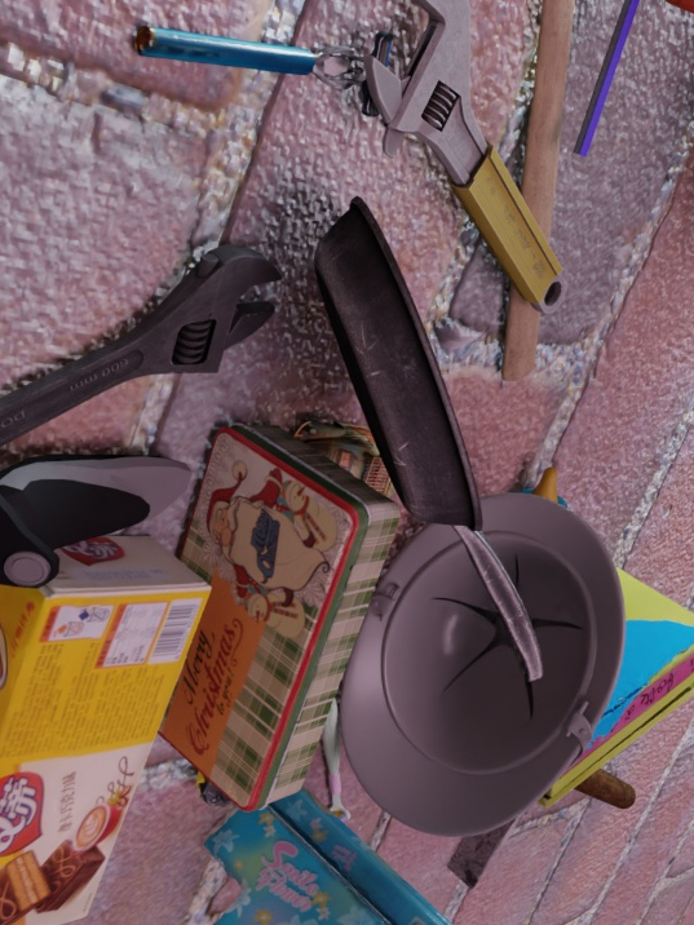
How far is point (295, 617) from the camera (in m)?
0.663
